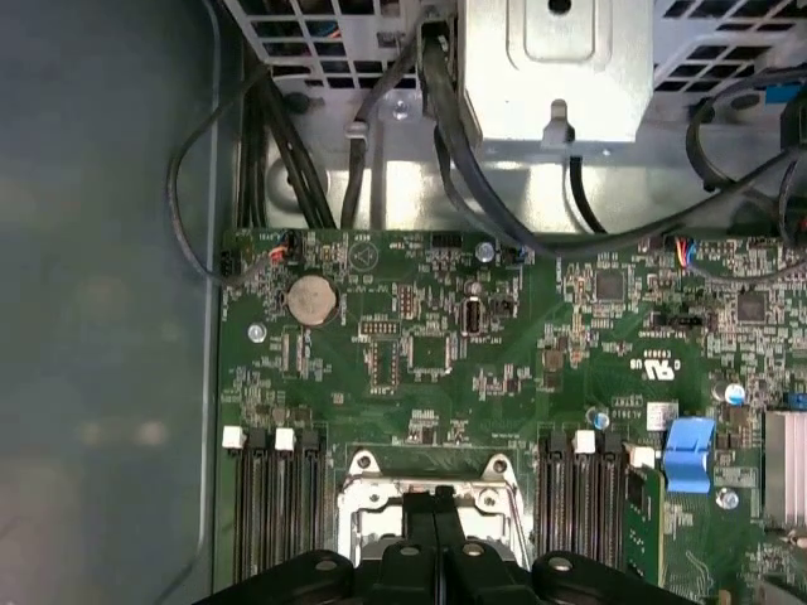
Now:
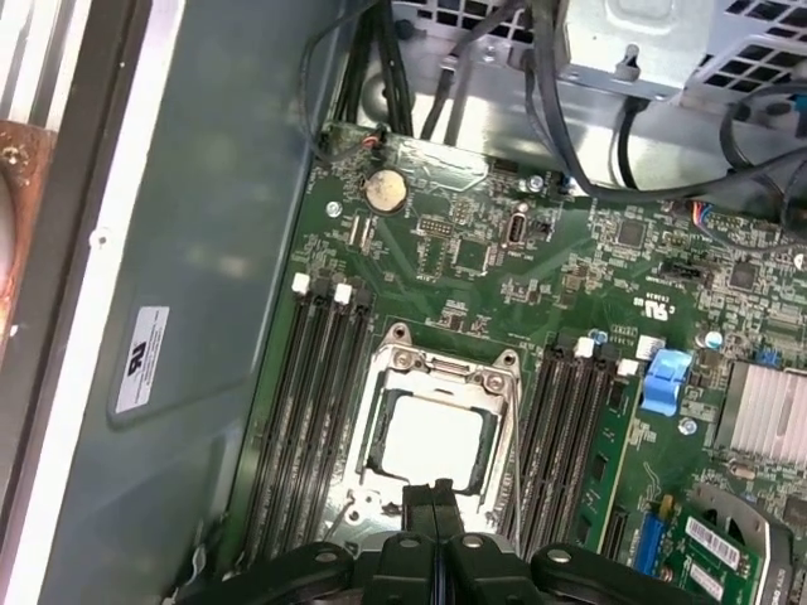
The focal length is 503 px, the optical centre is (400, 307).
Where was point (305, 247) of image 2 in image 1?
[234, 384]
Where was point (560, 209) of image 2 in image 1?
[521, 276]
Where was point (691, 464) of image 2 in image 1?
[742, 542]
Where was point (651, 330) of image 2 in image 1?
[658, 395]
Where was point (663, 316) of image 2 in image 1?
[669, 375]
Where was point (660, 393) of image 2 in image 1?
[686, 469]
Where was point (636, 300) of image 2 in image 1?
[633, 363]
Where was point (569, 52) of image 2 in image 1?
[478, 127]
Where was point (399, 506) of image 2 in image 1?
out of view
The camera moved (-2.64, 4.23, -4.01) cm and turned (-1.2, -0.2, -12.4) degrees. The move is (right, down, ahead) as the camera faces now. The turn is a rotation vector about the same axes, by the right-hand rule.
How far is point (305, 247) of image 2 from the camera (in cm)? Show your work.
Same point in image 1: (234, 384)
Lens distortion: small
Without the rotation = (234, 384) rotated by (1.2, 0.2, 12.4) degrees = (225, 336)
Disparity in y = 336 − 247 = 89 px
Pixels from centre = 336 − 307 = 29 px
Depth = (focal length × move down − pixels from centre × move ahead) ÷ disparity = (503 × 4.23 − 29 × (-4.01)) ÷ 89 = (2127.69 − (-116.29)) ÷ 89 = 2243.98 ÷ 89 = 25.2 cm
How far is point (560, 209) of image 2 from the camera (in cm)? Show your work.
Same point in image 1: (521, 276)
Lens distortion: small
Without the rotation = (521, 276) rotated by (1.2, 0.2, 12.4) degrees = (528, 292)
Disparity in y = 292 − 209 = 83 px
Pixels from centre = 292 − 307 = -15 px
Depth = (focal length × move down − pixels from centre × move ahead) ÷ disparity = (503 × 4.23 − (-15) × (-4.01)) ÷ 83 = (2127.69 − 60.15) ÷ 83 = 2067.54 ÷ 83 = 24.9 cm
